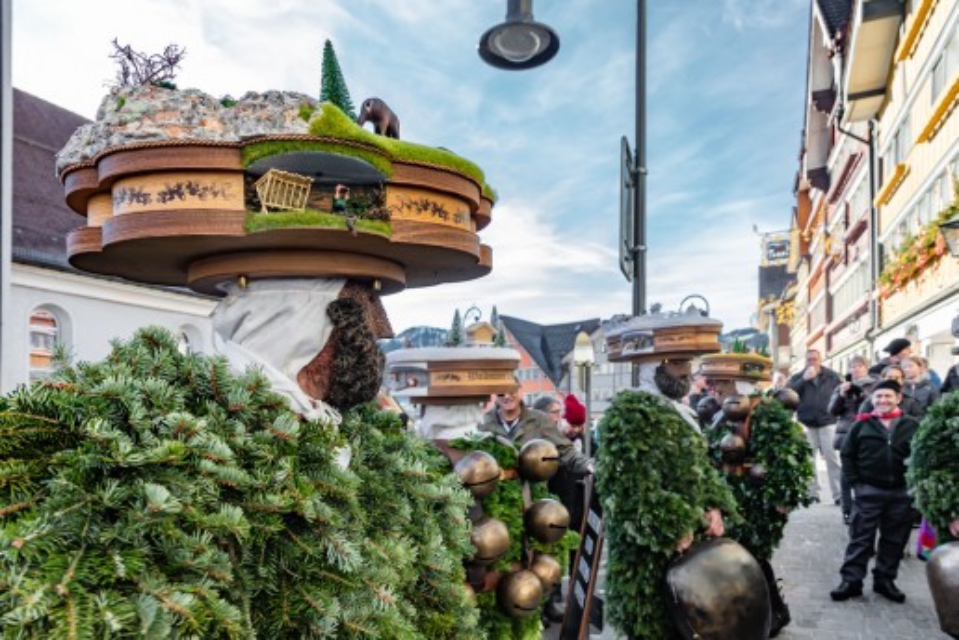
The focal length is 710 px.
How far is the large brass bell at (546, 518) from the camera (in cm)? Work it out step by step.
Edges: (523, 519), (570, 519)
Actual span ≈ 23.9 cm
Apparent span = 570 − 523 = 47 px
Distance from the camera = focal length × actual span ÷ apparent span = 710 × 23.9 ÷ 47 = 361.0 cm
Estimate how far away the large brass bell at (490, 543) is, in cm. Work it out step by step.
Edges: (490, 517), (490, 562)
Actual span ≈ 19.6 cm
Apparent span = 562 − 517 = 45 px
Distance from the camera = focal length × actual span ÷ apparent span = 710 × 19.6 ÷ 45 = 309.2 cm
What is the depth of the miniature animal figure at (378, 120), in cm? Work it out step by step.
Edges: (360, 107), (399, 130)
Actual span ≈ 11.4 cm
Apparent span = √((399 − 360)² + (130 − 107)²) = 45 px
Distance from the camera = focal length × actual span ÷ apparent span = 710 × 11.4 ÷ 45 = 179.9 cm
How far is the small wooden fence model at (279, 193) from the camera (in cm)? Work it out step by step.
Edges: (253, 186), (312, 186)
Actual span ≈ 12.2 cm
Apparent span = 312 − 253 = 59 px
Distance from the camera = focal length × actual span ÷ apparent span = 710 × 12.2 ÷ 59 = 146.8 cm
